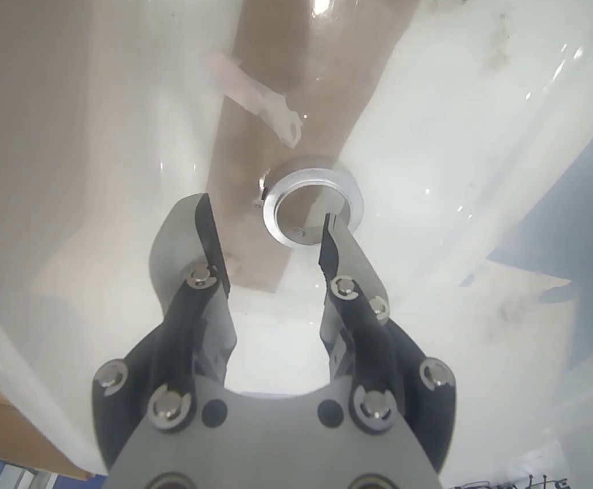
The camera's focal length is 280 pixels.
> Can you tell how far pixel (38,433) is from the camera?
~35.3cm
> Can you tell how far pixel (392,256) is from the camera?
~17.6cm
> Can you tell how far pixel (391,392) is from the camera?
~6.8cm
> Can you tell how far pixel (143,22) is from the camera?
~9.2cm
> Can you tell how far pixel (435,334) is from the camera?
~23.2cm
